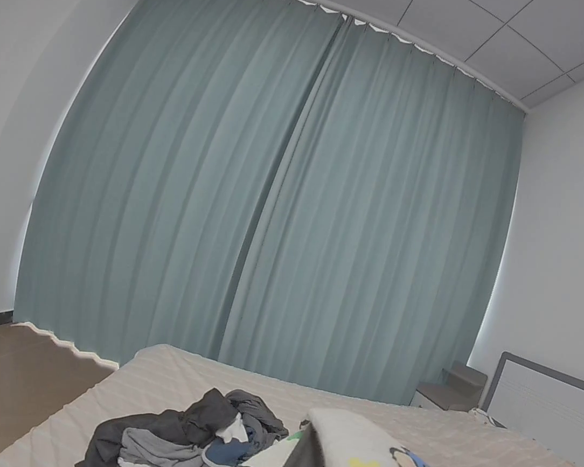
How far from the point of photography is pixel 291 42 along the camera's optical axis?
1.802 meters

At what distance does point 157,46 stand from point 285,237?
65.94 inches

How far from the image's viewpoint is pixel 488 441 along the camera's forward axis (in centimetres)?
80.5

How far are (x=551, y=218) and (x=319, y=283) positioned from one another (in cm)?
159.7

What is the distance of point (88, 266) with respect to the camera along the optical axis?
1.608 m

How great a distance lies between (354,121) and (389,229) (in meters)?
0.737

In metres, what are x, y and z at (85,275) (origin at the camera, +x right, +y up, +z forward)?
(-1.343, -0.224, 1.603)

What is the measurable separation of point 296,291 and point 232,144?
0.958 m

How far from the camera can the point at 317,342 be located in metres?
1.563

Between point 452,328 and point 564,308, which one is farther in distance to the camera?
point 452,328

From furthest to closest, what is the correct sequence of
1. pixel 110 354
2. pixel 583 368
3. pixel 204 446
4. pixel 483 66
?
1. pixel 483 66
2. pixel 110 354
3. pixel 583 368
4. pixel 204 446

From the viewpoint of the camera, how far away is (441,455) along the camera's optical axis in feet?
2.565

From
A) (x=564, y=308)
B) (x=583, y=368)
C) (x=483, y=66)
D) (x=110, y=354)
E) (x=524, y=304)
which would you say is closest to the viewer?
(x=583, y=368)

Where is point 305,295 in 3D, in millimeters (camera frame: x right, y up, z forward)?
(76, -358, 1594)

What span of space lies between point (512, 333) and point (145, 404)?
1.996 m

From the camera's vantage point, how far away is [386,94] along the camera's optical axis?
179.4 cm

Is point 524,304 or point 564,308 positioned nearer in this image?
point 564,308

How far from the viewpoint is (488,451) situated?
75.9 centimetres

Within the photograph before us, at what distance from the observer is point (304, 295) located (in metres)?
1.593

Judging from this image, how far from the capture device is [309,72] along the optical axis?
5.823 feet

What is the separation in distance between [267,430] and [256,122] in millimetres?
1623

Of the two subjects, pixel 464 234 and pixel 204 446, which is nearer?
pixel 204 446

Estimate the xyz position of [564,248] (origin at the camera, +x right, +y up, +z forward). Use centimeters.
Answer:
(160.2, -2.9, 118.2)
